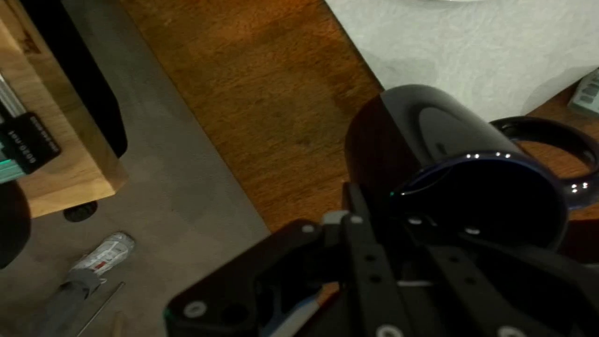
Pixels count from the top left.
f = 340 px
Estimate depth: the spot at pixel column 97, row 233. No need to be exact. I'd estimate 130 centimeters.
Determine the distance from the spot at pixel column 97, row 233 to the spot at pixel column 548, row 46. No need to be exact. roughly 145 centimeters
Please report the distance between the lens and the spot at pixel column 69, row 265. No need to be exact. Somewhere near 137 centimeters.
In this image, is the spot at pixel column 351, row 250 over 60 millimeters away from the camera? yep
